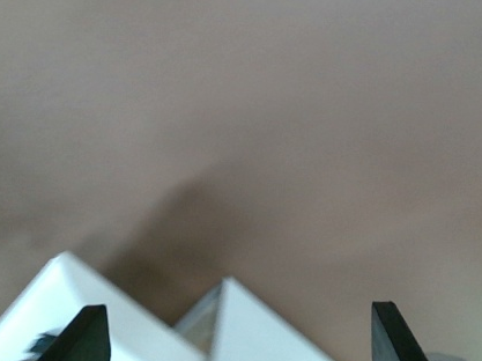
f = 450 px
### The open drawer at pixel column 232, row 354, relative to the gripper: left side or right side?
left

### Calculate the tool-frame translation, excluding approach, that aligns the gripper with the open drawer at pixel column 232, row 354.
Left 24 millimetres; down 181 millimetres

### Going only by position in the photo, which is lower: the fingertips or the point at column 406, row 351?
The point at column 406, row 351

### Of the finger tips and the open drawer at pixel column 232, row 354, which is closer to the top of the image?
The finger tips

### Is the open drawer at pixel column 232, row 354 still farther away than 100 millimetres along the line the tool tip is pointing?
Yes

